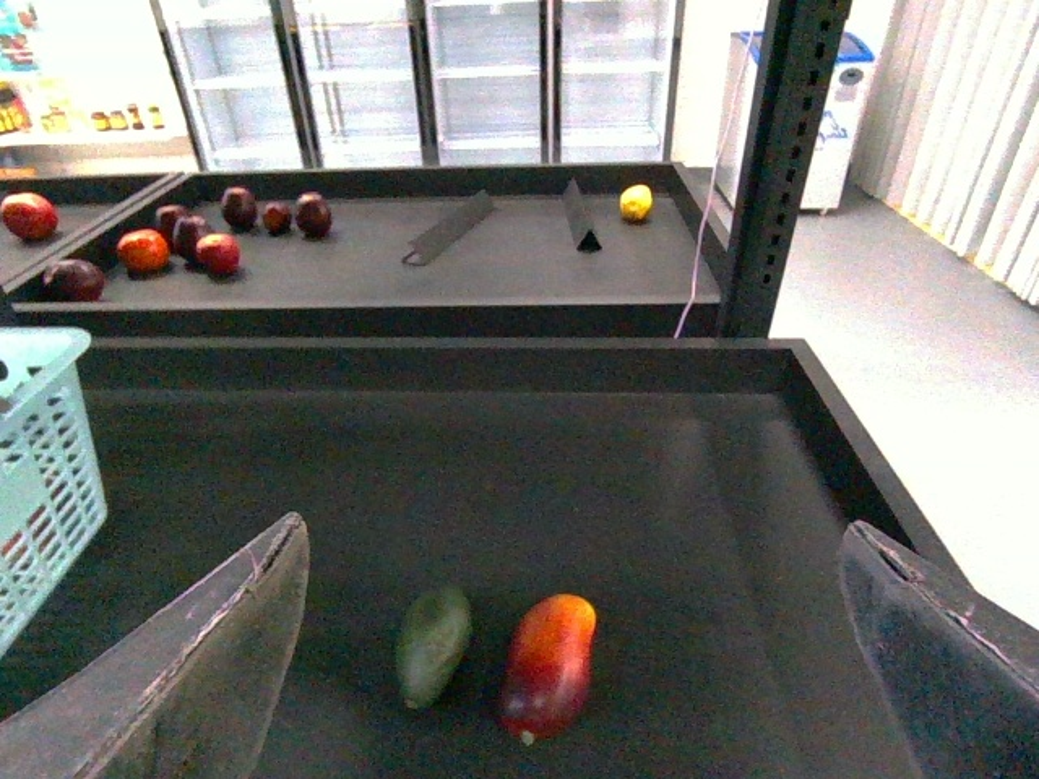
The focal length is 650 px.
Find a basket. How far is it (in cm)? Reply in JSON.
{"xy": [41, 469], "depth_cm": 53.4}
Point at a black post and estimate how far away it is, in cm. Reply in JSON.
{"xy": [780, 163], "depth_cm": 71.3}
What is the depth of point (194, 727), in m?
0.071
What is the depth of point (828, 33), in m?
0.638
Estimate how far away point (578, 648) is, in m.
0.483
